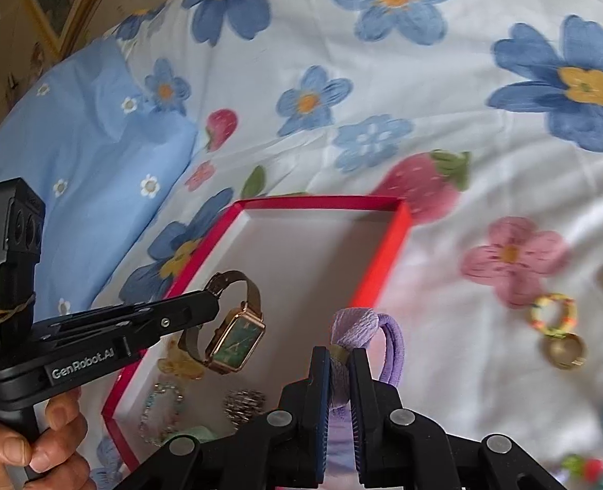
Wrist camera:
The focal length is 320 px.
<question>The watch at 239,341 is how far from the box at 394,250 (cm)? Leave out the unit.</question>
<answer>12.3</answer>
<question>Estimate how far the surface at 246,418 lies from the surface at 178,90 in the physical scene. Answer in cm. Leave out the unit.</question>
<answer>72.5</answer>
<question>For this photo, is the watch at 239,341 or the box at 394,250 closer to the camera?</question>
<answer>watch</answer>
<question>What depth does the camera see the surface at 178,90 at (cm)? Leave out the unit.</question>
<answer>65.7</answer>
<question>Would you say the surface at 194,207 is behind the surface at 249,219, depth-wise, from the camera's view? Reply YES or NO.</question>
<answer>YES.</answer>
